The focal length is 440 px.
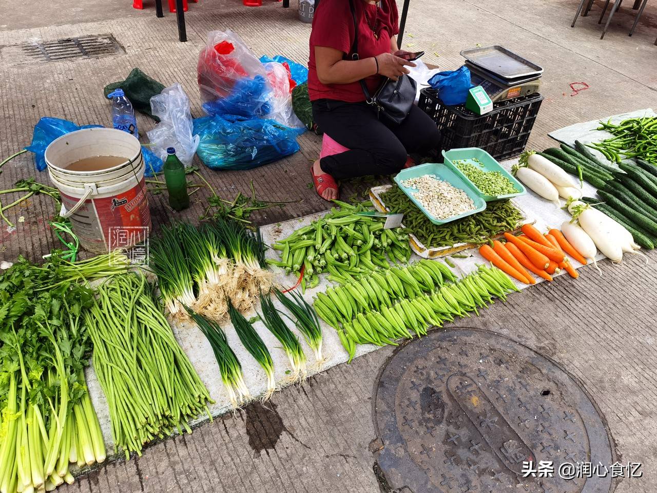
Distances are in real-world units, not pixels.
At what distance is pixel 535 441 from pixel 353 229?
1.54 m

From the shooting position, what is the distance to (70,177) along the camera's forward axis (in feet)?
7.52

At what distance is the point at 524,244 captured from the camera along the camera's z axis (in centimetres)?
295

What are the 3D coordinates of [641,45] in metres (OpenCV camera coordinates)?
(4.66, -2.98, 6.57)

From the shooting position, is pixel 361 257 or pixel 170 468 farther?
pixel 361 257

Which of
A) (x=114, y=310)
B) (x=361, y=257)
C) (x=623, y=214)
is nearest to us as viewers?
(x=114, y=310)

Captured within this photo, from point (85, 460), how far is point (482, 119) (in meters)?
3.29

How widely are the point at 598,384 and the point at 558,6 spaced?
7.83 metres

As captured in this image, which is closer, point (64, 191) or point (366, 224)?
point (64, 191)

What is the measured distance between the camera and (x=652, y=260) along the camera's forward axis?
3.16 m

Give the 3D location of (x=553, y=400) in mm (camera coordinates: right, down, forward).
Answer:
(1141, 782, 2242)

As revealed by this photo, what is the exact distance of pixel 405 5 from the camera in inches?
201

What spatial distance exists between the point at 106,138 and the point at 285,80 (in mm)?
1977

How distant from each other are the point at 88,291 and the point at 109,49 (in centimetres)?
403

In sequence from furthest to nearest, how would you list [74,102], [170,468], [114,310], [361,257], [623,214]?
[74,102] → [623,214] → [361,257] → [114,310] → [170,468]

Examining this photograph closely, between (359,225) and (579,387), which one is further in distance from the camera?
(359,225)

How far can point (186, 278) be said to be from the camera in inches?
94.6

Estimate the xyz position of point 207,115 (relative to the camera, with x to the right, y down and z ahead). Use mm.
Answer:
(-1124, -1219, 4113)

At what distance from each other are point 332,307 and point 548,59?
17.4 ft

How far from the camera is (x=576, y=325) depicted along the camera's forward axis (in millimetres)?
2652

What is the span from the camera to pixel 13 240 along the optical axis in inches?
110

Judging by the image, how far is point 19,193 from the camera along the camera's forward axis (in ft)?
10.3

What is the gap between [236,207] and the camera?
124 inches
